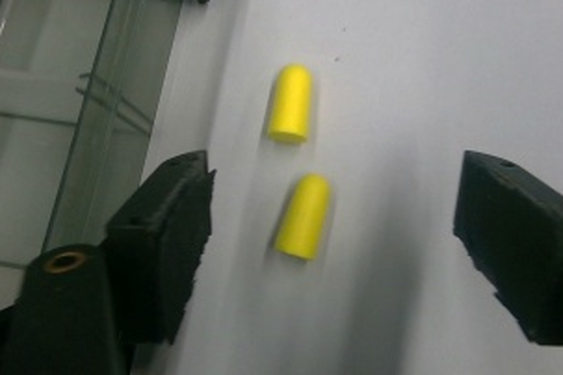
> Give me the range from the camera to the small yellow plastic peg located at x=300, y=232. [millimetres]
Roughly 114 mm
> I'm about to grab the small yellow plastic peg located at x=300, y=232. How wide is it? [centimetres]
Roughly 1.0 cm
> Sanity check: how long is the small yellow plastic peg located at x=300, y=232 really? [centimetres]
Roughly 2.5 cm
